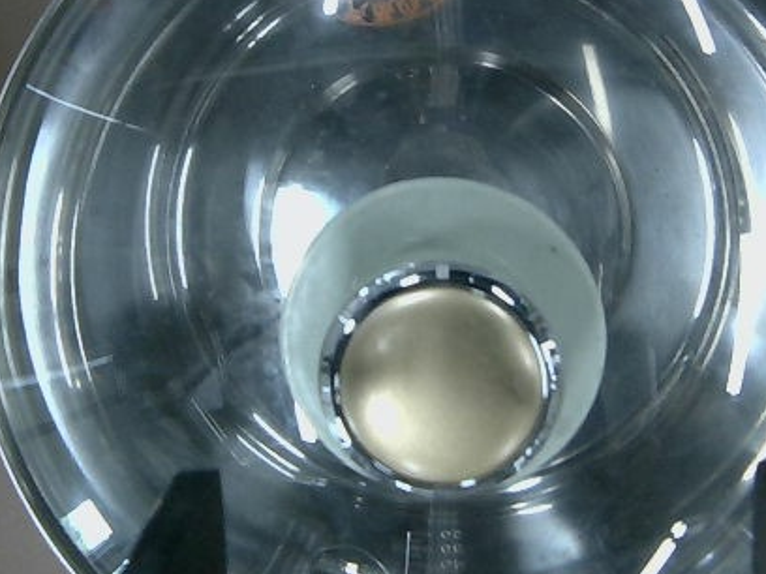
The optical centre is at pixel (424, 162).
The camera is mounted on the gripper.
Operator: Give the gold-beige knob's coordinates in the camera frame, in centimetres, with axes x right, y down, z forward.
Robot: (0.3, 4.0, 15.6)
